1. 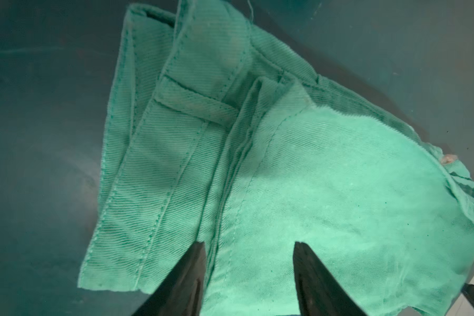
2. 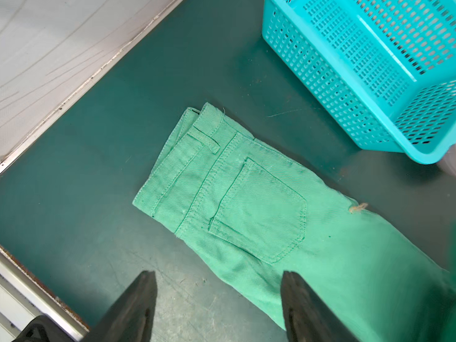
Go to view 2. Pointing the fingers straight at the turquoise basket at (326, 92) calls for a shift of 171 mm to the right and 40 mm up.
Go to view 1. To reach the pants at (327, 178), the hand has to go right.
